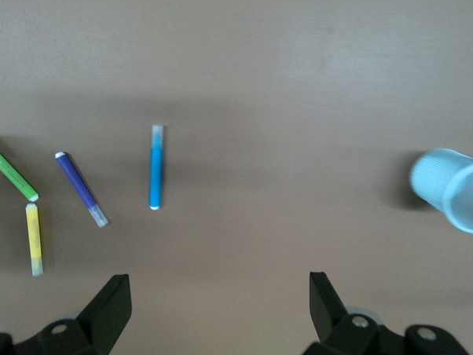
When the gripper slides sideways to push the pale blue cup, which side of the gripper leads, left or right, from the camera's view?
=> Right.
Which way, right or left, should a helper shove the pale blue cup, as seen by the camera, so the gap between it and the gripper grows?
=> Right.
